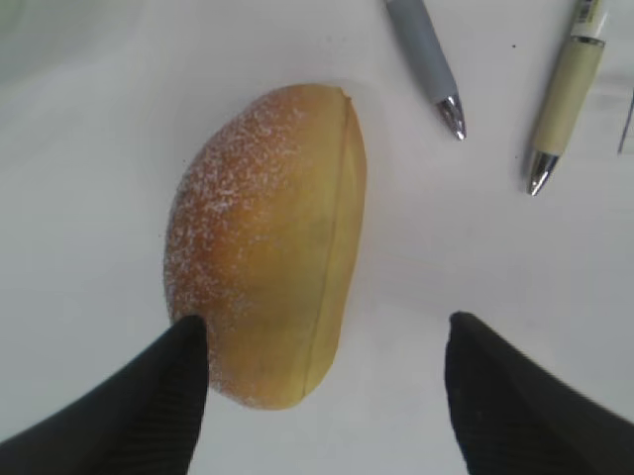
> If you faced the camera, which of your ears, left or right, would be nearer to the pen at [434, 78]?
left
> If the pen at [434, 78] slides left in the image, does the sideways gap between it and the bread at [267, 212] get smaller?
yes
